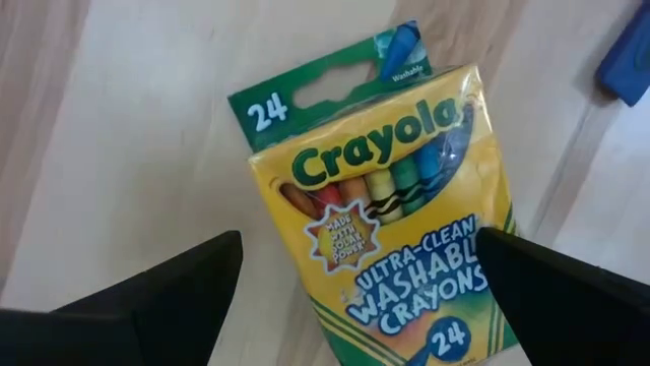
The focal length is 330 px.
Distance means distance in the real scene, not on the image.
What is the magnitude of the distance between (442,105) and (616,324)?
0.198ft

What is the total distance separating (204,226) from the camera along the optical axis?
115mm

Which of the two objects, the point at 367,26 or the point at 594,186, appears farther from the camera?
the point at 594,186

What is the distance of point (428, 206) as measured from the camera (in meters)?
0.094

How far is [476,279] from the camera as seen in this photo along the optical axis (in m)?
0.102

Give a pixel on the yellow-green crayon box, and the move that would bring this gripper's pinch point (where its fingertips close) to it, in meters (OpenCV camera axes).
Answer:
[386, 212], offset (0.006, -0.012, -0.017)

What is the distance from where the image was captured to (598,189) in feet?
0.454

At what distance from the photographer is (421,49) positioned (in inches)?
4.51

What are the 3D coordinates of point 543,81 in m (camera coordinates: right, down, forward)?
(0.083, -0.040, 0.126)

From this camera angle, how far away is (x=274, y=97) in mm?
109

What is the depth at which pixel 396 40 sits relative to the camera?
0.113 metres

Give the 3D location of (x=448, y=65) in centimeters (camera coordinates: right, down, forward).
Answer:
(4.3, -4.4, 11.8)

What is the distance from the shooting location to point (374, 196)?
0.299 feet

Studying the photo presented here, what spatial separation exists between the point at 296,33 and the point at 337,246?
0.071 m

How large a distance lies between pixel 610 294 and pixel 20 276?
16.3 centimetres

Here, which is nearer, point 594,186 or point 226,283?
point 226,283

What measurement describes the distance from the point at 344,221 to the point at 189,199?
0.186 feet

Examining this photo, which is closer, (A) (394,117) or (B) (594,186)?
(A) (394,117)
